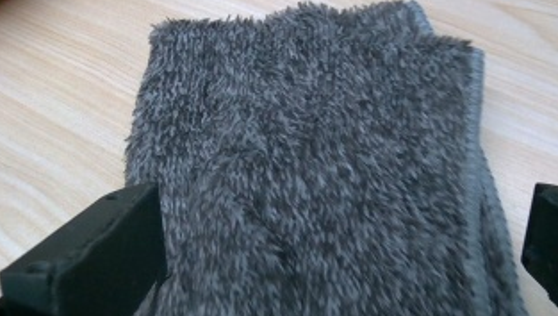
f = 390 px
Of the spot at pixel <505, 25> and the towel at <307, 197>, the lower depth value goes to the towel at <307, 197>.
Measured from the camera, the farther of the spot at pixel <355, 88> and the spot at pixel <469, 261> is the spot at pixel <355, 88>.
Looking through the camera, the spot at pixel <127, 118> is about 18.6cm away.
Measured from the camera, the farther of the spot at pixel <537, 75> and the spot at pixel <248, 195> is the spot at pixel <537, 75>.
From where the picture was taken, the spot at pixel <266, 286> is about 12.2cm away.
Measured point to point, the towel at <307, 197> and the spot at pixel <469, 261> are 5.6cm apart.
